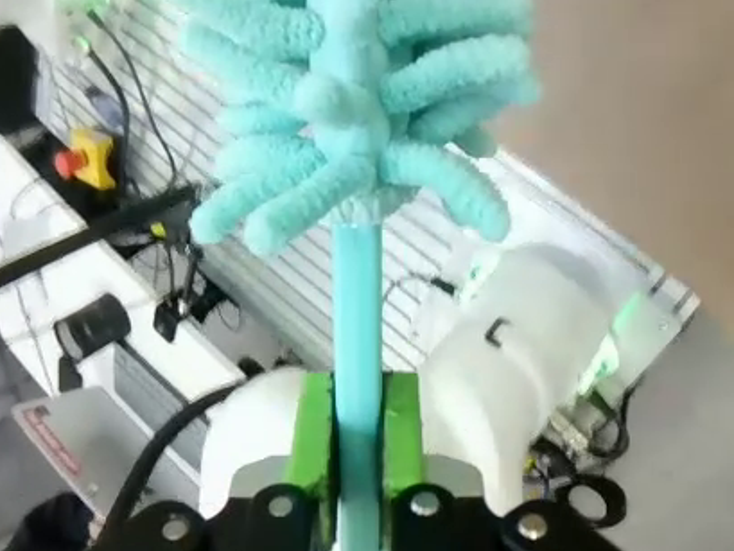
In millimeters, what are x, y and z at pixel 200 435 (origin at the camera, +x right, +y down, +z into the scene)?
(-259, 251, 964)

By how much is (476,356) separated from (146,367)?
659 millimetres

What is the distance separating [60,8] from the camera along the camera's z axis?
78.2 cm

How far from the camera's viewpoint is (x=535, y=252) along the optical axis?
0.629 metres

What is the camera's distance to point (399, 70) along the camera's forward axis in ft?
0.349

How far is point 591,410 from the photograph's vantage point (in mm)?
631

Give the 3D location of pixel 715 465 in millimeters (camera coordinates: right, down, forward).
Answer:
(906, 503, 1468)

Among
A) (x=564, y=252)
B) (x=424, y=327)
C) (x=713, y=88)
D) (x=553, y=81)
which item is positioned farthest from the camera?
(x=424, y=327)

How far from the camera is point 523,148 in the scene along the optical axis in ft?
1.515

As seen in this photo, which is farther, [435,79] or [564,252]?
[564,252]

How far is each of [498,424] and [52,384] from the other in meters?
1.168

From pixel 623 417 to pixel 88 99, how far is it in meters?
0.902

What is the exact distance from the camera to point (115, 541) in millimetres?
93

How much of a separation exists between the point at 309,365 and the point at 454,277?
0.306 meters

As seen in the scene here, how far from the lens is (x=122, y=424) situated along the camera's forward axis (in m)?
1.075

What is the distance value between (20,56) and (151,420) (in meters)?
1.656

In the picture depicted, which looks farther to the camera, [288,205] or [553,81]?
[553,81]

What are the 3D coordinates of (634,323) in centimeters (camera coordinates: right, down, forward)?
(26.7, 5.0, 60.6)

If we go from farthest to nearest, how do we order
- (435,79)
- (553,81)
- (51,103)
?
(51,103), (553,81), (435,79)

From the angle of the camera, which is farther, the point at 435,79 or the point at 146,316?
the point at 146,316

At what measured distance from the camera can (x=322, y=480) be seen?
4.56 inches

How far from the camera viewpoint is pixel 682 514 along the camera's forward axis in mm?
1581

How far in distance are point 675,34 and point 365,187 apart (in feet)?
1.165
